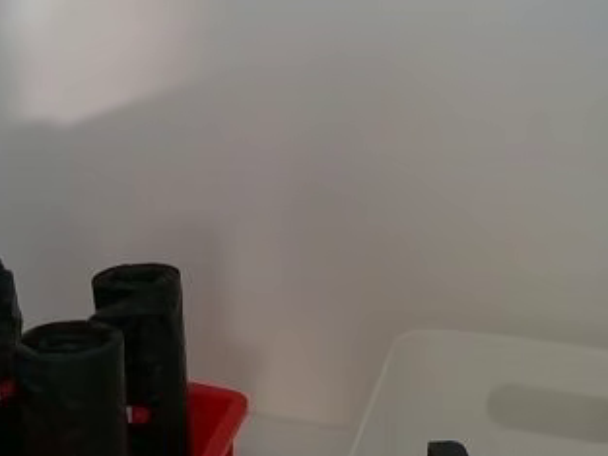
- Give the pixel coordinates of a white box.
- 568,414
